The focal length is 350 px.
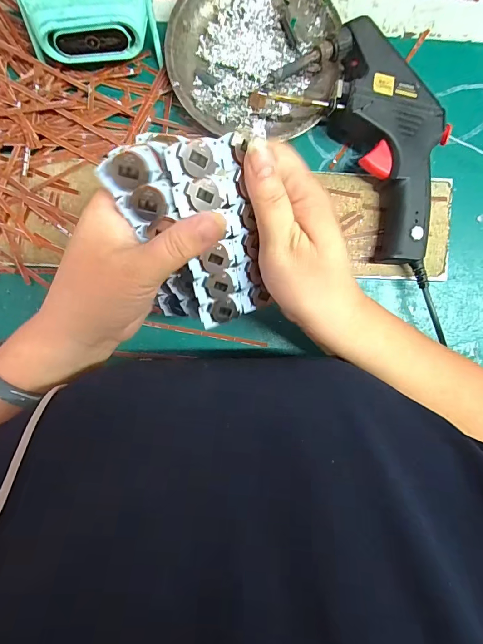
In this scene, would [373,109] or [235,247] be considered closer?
[235,247]

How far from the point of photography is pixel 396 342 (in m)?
0.225

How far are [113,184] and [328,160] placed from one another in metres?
0.209

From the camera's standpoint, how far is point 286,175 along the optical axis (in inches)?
7.88

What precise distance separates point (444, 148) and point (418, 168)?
0.206 ft

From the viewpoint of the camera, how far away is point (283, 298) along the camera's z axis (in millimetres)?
211

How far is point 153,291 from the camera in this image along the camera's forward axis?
20.0 cm

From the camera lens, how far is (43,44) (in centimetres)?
26.2

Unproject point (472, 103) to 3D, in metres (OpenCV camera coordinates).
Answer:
(0.209, -0.198, 0.320)

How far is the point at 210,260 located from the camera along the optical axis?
208mm

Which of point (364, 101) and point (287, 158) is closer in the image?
point (287, 158)

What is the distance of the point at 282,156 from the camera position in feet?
0.658

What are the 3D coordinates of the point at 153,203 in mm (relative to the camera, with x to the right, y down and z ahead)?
(-46, -62, 186)

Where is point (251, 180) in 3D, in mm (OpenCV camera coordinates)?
(5, -75, 186)

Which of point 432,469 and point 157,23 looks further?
point 157,23

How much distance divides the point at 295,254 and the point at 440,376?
0.422 feet

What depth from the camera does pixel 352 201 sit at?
0.306 metres

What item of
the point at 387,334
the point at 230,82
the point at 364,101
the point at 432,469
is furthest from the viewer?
the point at 230,82

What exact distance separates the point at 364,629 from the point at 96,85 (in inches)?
14.97

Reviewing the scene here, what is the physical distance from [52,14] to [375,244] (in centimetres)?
29.8

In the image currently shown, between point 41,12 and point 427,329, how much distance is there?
1.292ft

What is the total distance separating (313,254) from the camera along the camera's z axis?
0.194 m

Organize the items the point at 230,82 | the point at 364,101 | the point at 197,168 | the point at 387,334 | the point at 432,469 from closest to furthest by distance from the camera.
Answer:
the point at 432,469
the point at 197,168
the point at 387,334
the point at 364,101
the point at 230,82
